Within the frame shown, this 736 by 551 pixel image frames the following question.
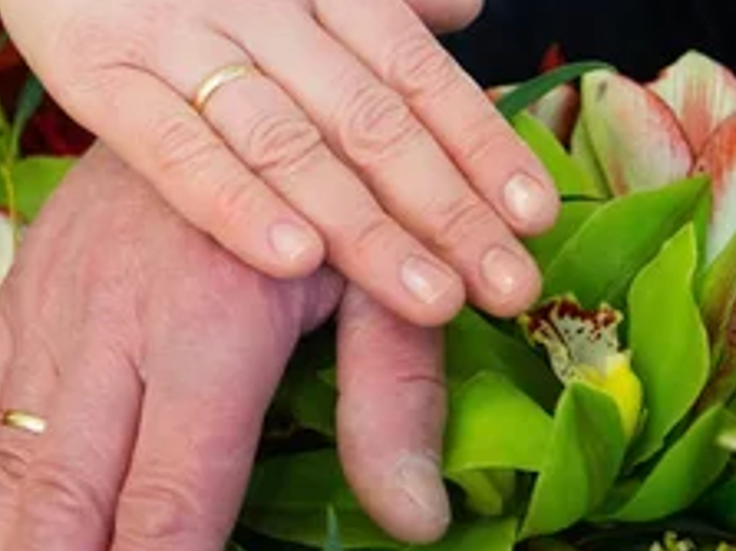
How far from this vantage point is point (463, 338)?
490 millimetres

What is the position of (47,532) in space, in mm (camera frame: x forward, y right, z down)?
(449, -95, 76)

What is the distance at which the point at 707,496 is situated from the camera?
17.8 inches

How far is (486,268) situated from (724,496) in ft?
0.31

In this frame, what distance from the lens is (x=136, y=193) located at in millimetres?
525

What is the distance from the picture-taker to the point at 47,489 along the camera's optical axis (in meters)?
0.46

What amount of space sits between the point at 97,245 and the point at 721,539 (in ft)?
0.72

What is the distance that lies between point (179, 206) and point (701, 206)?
0.17 m

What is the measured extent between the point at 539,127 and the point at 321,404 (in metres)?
0.13

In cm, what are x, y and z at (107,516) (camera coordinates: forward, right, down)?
(46, -8, 7)

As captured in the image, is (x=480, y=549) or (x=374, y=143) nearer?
(x=480, y=549)

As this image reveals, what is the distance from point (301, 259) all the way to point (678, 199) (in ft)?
0.38

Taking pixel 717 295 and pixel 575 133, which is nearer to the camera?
pixel 717 295

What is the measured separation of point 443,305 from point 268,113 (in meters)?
0.10

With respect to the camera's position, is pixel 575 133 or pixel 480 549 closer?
pixel 480 549

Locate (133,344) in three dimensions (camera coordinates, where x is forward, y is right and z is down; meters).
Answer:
(0.49, -0.07, 0.02)

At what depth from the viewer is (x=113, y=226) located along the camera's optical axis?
516 mm

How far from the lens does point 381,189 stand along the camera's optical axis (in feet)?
1.68

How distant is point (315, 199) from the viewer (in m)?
0.50

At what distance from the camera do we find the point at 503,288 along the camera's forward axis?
1.53 feet

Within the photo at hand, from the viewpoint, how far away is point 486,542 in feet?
1.41
